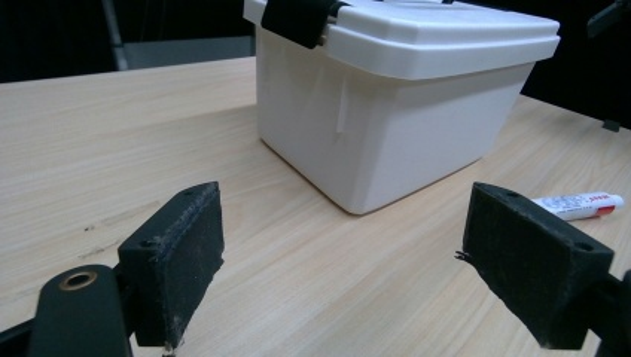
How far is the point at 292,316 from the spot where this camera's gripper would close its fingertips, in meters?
0.11

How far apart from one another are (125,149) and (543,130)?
53.5 centimetres

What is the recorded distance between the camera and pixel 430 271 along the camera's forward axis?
22.5 cm

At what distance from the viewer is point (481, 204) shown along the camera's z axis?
0.296 ft

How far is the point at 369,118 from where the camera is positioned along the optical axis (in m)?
0.21

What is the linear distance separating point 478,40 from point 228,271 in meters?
0.22

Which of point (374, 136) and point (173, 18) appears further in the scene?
point (173, 18)

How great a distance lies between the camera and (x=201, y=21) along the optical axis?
155.7 centimetres

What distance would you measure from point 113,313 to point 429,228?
0.25 metres

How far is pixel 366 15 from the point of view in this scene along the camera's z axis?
0.18 meters

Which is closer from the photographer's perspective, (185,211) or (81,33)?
(185,211)

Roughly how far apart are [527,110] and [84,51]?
1.78 m

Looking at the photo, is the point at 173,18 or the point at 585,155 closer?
the point at 585,155

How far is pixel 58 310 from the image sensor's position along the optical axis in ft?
0.17

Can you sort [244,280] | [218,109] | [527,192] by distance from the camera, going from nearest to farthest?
[244,280] < [527,192] < [218,109]

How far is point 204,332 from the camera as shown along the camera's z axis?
0.17m

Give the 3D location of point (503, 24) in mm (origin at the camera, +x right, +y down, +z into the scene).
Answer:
(128, -106, 219)

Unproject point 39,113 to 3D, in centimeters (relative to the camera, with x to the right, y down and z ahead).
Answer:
(-29.5, -6.9, 34.2)

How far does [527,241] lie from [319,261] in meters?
0.16

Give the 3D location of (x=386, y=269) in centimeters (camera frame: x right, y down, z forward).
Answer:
(4.9, 6.3, 22.3)

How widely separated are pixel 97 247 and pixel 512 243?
234mm

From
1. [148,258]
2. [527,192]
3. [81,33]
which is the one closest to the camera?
[148,258]

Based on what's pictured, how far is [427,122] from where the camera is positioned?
23.4 centimetres

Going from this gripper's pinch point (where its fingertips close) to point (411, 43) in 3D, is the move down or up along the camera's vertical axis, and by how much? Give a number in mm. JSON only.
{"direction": "up", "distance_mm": 83}

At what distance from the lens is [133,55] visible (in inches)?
52.56

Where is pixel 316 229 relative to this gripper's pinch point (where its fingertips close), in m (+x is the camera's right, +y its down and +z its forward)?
(-0.009, 0.032, 0.135)

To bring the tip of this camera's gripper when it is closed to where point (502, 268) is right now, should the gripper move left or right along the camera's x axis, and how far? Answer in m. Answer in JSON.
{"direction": "right", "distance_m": 0.038}
